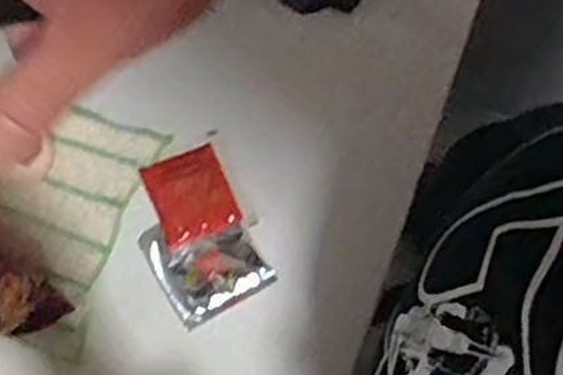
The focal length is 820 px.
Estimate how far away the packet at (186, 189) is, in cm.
58.4
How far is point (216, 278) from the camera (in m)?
0.57
